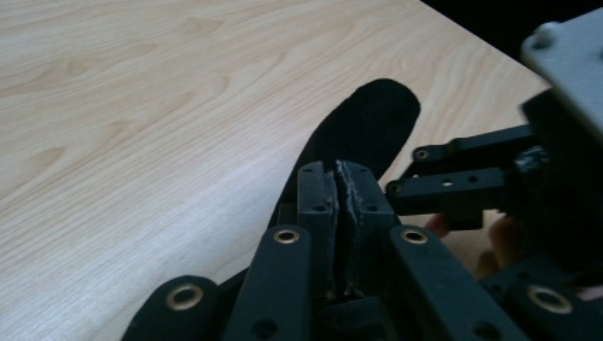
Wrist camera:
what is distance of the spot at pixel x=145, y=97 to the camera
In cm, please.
20.6 cm.

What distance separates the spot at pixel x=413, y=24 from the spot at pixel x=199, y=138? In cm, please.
31.3 cm.

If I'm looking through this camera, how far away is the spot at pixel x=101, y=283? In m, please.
0.137 m.

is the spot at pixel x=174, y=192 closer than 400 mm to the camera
Yep.

